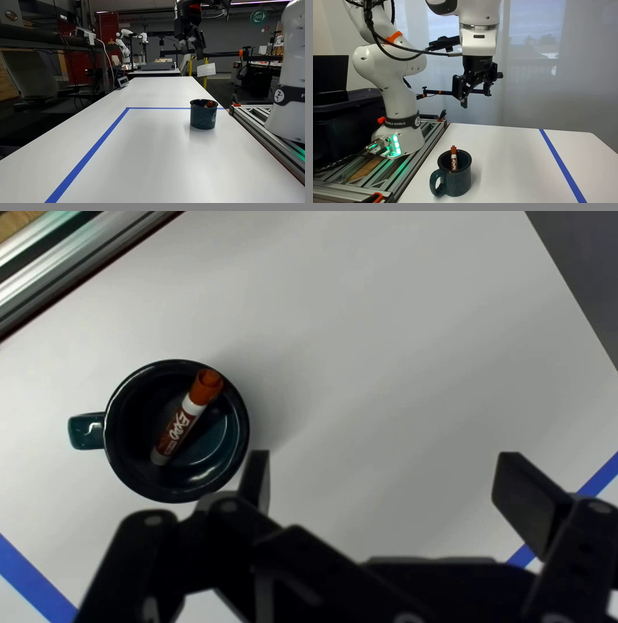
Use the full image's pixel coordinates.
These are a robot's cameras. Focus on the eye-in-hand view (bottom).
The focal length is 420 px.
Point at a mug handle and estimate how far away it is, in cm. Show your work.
Position in the image: (88, 431)
Endpoints: (85, 413), (85, 449)
Size in the image = 449 − 413 = 36 px
True size ≈ 2.7 cm
Distance = focal length × true size ÷ size in the image = 420 × 2.7 ÷ 36 = 31.5 cm
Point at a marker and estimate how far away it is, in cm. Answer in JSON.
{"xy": [185, 420], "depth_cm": 31.7}
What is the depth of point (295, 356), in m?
0.413
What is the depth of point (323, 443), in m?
0.425
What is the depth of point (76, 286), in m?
0.363
